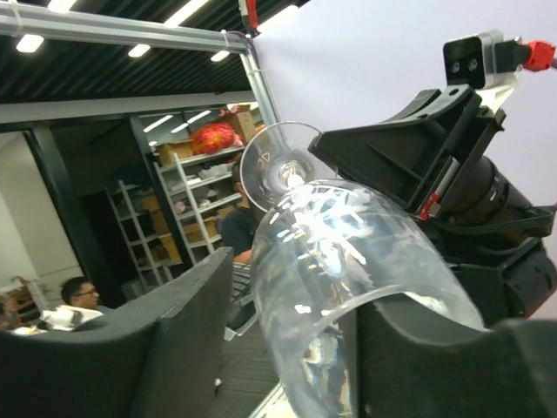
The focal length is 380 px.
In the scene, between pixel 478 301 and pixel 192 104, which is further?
pixel 192 104

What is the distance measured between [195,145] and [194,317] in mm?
4873

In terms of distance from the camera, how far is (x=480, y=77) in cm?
28.5

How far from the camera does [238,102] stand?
5.352 m

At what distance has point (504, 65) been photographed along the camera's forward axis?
0.888 feet

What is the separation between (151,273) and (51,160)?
5.952 feet

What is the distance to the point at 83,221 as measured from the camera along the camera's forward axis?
4177mm

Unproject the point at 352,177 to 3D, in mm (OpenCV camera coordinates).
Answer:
(52, -22, 257)

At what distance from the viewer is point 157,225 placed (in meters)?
4.824

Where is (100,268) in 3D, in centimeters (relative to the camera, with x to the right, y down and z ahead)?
(-197.7, 66.4, 426.6)

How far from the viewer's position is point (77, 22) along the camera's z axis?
1.818 feet

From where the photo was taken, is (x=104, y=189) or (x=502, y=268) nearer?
(x=502, y=268)

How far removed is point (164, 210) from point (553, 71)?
453.1 cm

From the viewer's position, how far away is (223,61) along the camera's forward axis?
14.133ft

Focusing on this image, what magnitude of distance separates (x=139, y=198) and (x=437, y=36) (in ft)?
15.241

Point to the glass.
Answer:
(342, 252)

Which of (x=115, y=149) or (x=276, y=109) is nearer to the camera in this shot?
(x=276, y=109)

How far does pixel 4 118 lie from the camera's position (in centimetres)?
352.7
